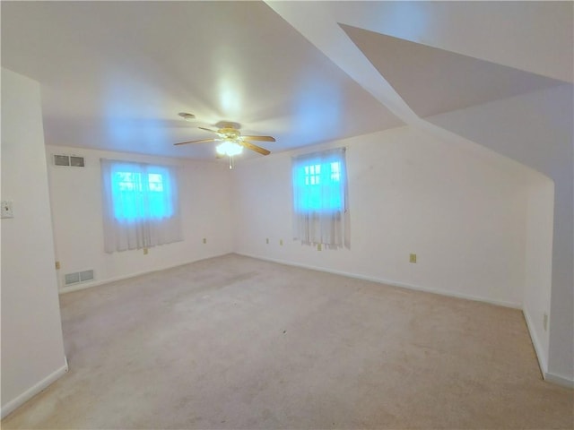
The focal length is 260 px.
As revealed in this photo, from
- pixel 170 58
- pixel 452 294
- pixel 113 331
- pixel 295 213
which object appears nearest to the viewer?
pixel 170 58

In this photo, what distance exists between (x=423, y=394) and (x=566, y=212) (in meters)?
1.40

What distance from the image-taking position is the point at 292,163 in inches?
170

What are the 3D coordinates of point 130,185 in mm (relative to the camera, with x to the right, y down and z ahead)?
(-2526, -471, 4121)

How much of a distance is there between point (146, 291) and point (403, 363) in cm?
318

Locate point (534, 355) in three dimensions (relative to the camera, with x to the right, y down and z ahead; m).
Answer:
(1.81, 1.03, 1.87)

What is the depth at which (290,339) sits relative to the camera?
2.18 m

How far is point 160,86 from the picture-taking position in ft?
6.06

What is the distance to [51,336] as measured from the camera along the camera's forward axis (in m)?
1.74

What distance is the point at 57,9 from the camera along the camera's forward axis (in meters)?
1.11

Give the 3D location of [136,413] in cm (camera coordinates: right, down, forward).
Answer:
(-86, 114, 146)

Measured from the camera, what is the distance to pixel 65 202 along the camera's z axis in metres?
3.60

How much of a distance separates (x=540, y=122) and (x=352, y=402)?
202 centimetres

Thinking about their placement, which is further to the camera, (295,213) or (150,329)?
(295,213)

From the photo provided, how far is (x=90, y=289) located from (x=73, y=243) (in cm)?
71

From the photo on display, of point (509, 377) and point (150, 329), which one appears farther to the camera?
point (150, 329)

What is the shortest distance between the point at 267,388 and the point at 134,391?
33.5 inches

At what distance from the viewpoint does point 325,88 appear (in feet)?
6.42

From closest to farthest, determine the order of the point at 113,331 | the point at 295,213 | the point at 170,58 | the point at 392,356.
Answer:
the point at 170,58, the point at 392,356, the point at 113,331, the point at 295,213

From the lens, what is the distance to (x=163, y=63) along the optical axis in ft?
5.08

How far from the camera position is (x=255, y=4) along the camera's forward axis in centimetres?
111

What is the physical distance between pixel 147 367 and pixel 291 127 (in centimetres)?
266
